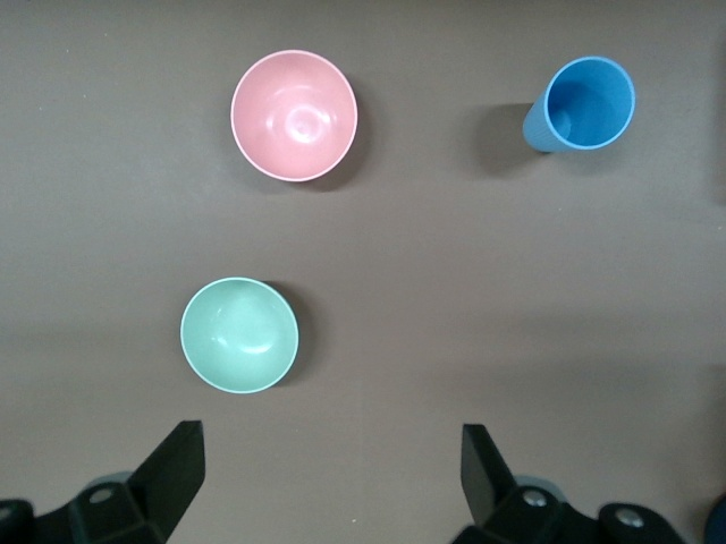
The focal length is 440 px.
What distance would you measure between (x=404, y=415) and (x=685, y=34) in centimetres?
55.1

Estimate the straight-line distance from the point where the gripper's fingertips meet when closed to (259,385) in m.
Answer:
0.368

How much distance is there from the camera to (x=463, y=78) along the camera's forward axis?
0.505m

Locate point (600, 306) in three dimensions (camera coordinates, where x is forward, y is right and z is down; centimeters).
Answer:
(53.0, 28.5, 4.0)

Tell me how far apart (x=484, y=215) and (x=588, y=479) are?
36.5 cm

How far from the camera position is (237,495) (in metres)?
0.579

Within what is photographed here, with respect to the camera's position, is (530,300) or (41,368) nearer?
(530,300)

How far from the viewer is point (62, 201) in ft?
1.772

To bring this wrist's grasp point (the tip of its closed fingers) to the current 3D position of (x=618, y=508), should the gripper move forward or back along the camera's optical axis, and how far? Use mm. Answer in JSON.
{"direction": "back", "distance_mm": 65}

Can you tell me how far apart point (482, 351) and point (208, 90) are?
18.02 inches

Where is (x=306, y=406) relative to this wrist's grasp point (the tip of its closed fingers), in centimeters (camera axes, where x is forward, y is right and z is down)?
(39.6, -6.4, 11.0)

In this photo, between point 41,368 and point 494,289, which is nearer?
point 494,289

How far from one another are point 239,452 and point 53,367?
0.267m

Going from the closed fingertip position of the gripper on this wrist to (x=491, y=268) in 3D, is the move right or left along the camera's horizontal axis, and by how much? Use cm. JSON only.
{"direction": "right", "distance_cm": 16.3}

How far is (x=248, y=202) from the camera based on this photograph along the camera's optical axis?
20.93 inches

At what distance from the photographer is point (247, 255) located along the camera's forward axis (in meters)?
0.540

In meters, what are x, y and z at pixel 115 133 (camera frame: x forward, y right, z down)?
(0.528, -0.304, -0.171)

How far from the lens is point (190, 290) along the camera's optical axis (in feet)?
1.798

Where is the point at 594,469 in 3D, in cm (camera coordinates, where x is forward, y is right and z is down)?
(55.5, 29.2, 25.1)

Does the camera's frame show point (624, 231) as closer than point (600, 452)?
Yes

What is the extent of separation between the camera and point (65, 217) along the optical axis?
542 mm

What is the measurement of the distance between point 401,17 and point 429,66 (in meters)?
0.064

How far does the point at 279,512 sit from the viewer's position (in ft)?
1.902

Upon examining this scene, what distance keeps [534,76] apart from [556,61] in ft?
0.095

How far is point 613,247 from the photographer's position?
20.52 inches
